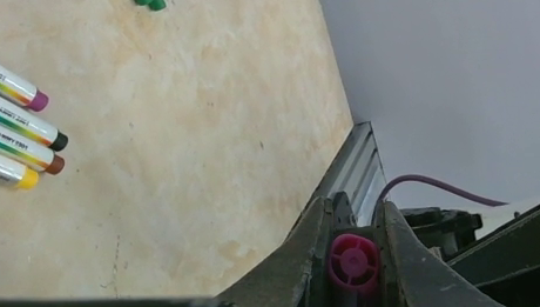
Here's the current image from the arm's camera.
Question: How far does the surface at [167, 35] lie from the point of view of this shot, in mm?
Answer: 349 mm

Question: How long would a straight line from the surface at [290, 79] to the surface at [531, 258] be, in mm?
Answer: 385 mm

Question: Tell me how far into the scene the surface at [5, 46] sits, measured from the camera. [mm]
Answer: 242 mm

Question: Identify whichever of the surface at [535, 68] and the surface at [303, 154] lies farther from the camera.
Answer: the surface at [535, 68]

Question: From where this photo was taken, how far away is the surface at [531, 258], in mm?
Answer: 167 mm

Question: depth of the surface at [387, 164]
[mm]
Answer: 792 mm

